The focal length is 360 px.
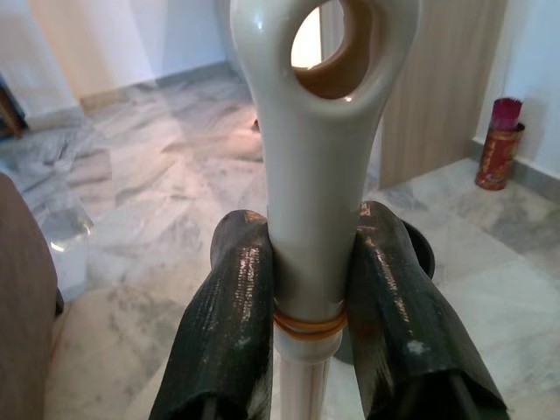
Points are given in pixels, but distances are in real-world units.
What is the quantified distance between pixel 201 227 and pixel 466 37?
107.5 centimetres

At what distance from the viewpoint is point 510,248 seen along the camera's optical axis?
1053 millimetres

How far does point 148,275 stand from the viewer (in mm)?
1160

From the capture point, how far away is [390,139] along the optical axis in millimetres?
1228

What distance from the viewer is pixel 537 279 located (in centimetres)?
96.4

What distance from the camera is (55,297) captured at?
1015 mm

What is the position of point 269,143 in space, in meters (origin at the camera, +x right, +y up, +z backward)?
(-0.003, 0.012, -0.068)

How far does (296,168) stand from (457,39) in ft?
4.175

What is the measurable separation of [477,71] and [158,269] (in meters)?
1.259

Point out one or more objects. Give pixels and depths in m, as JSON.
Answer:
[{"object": "broom handle", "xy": [315, 176], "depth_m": 0.067}]

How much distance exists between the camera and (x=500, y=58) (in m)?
1.202

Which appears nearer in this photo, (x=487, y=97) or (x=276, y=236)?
(x=276, y=236)

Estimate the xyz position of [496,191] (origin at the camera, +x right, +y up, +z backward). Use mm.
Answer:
(758, 61, -1271)

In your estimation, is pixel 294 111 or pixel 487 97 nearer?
pixel 294 111

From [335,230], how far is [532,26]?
4.459ft

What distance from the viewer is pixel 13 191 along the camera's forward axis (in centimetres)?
92.9

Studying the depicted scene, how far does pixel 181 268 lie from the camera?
1165 millimetres

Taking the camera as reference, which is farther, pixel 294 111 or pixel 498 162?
pixel 498 162
